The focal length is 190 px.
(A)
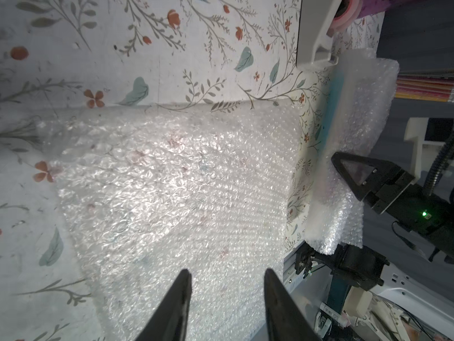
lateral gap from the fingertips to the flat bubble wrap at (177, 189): left: 5 cm
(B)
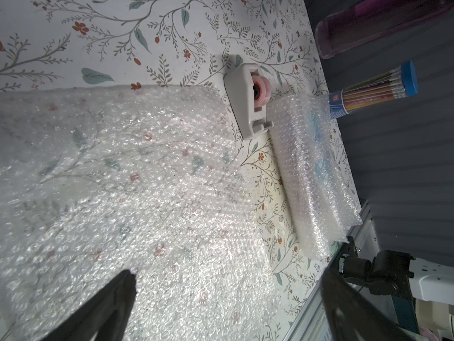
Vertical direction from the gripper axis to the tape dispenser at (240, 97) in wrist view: up
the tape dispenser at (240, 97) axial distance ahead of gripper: 29 cm
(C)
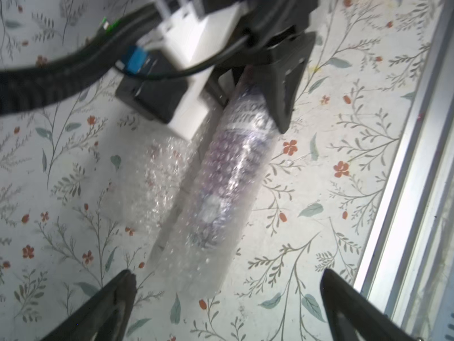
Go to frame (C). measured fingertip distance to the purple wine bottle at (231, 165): 9 cm
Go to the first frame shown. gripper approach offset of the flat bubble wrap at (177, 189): 10 cm
